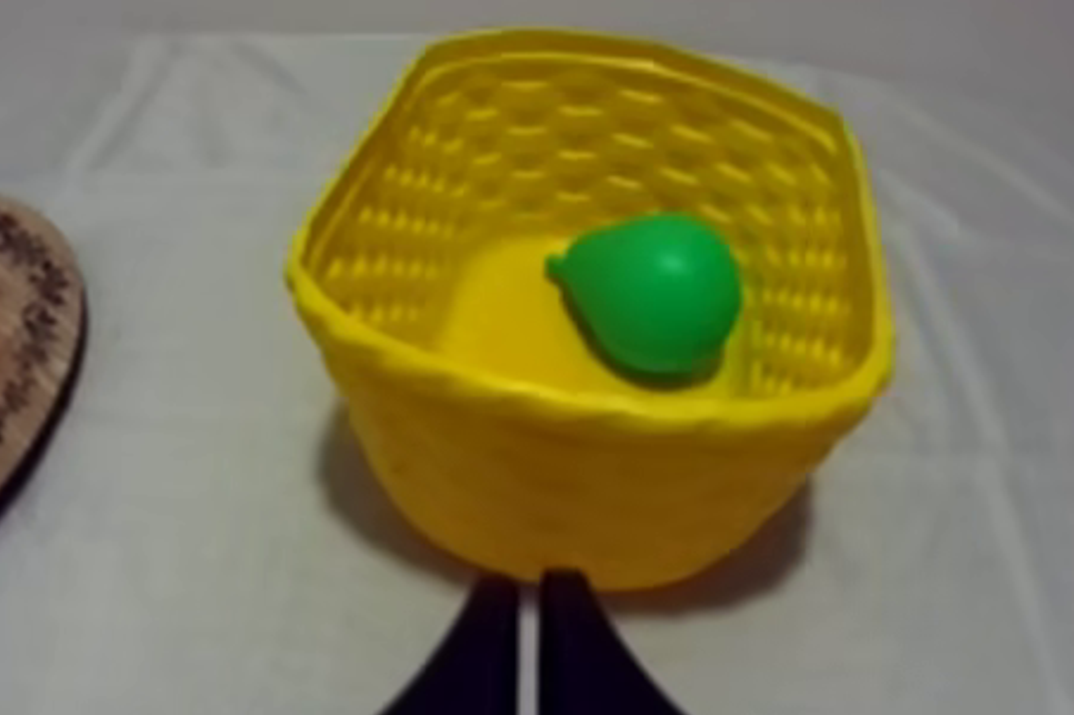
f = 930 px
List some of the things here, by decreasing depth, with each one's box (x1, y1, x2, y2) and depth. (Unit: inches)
1. green balloon-shaped toy: [547, 214, 741, 380], 14.0 in
2. yellow basket: [288, 31, 893, 589], 9.3 in

